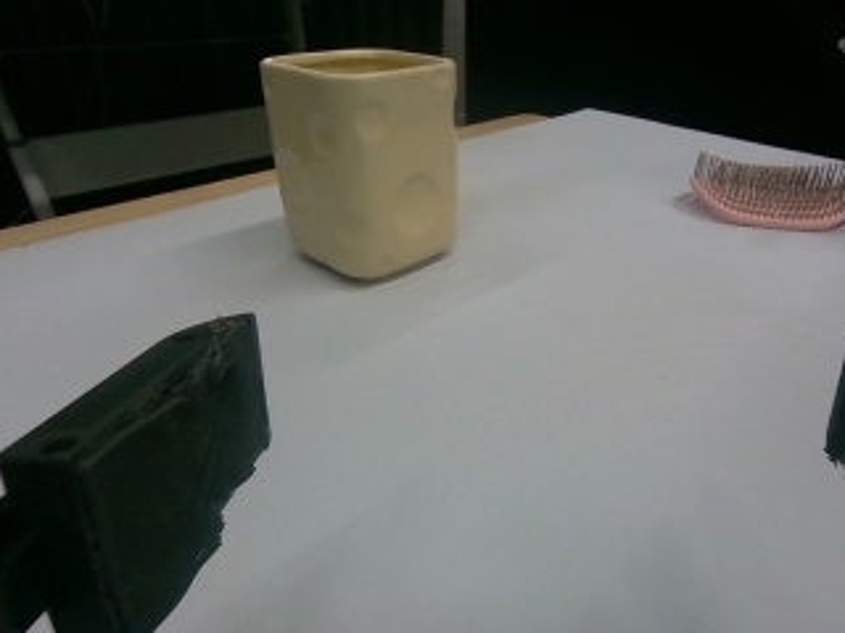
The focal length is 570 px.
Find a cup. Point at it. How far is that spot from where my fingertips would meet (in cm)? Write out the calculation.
Where the fingertips would meet: at (545, 349), depth ~ 11.2 cm
Cup: at (363, 159), depth ~ 27.7 cm
Forward = object depth - fingertip depth = 27.7 - 11.2 = 16.5 cm
Right of the fingertips ~ -7.3 cm
Down from the fingertips ~ -8.3 cm
Total distance = sqrt(forward**2 + right**2 + down**2) = sqrt(16.5**2 + (-7.3)**2 + (-8.3)**2) = 19.9 cm
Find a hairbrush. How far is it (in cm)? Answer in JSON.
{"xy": [769, 193], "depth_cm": 42.5}
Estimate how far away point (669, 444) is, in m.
0.22
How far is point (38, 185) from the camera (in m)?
1.38
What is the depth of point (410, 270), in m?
0.34
